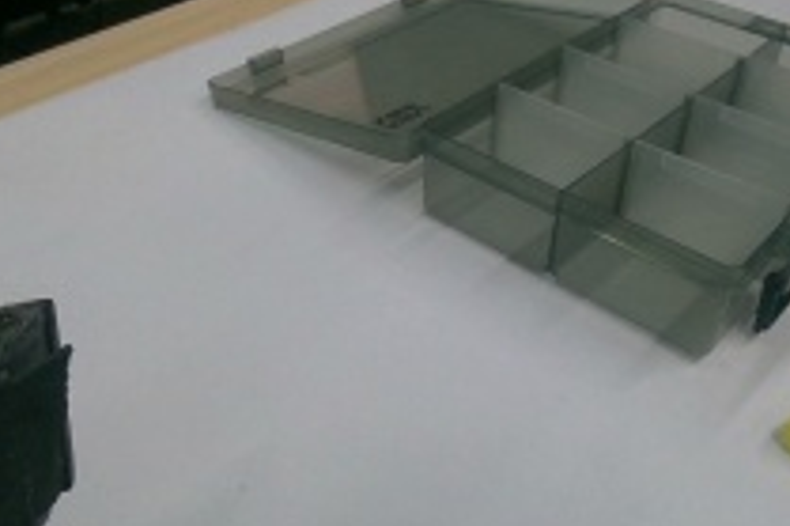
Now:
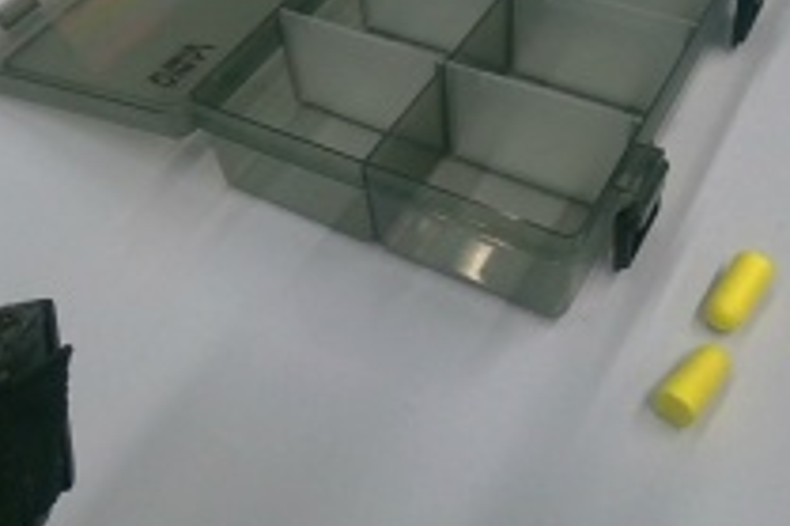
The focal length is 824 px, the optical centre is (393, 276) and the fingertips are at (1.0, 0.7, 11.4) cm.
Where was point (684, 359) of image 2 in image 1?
out of view
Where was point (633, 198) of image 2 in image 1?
[782, 265]
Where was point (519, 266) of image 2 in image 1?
[682, 300]
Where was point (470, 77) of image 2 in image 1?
[653, 154]
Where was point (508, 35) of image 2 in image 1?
[679, 141]
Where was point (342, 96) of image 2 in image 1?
[532, 162]
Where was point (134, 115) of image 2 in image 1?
[365, 138]
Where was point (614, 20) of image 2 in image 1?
[774, 140]
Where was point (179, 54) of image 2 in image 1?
[400, 109]
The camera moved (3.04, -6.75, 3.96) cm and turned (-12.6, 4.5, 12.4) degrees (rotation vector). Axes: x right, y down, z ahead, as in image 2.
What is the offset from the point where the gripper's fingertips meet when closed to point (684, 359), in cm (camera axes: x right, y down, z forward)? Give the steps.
In image 1: out of view, so can't triangulate
Depth: about 23.8 cm
Right of the camera = (x - centre x) * depth / focal length = (684 - 393) * 23.8 / 824 = 8.4 cm
Down from the camera = (y - centre y) * depth / focal length = (359 - 276) * 23.8 / 824 = 2.4 cm
Offset = (right, down, depth) - fingertips = (8.4, 2.4, 23.8) - (1.0, 0.7, 11.4) = (7.4, 1.7, 12.4) cm
If I closed now, would that point be between the fingertips? no
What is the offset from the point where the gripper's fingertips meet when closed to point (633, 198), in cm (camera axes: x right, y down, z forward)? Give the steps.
In image 1: (782, 265)
Lens distortion: small
Without the rotation = (782, 265) rotated by (12.6, -4.5, -12.4) degrees = (688, 7)
Disparity in y = 7 - 198 = -191 px
Pixels from centre = 7 - 276 = -269 px
Depth = (focal length * move down - pixels from centre * move ahead) / disparity = (824 * (-6.75) - (-269) * 3.96) / (-191) = (-5562 - (-1065.24)) / (-191) = -4496.76 / (-191) = 23.5 cm
Right of the camera = (x - centre x) * depth / focal length = (633 - 393) * 23.5 / 824 = 6.8 cm
Down from the camera = (y - centre y) * depth / focal length = (198 - 276) * 23.5 / 824 = -2.2 cm
Offset = (right, down, depth) - fingertips = (6.8, -2.2, 23.5) - (1.0, 0.7, 11.4) = (5.8, -2.9, 12.1) cm
If I closed now, would that point be between the fingertips? no
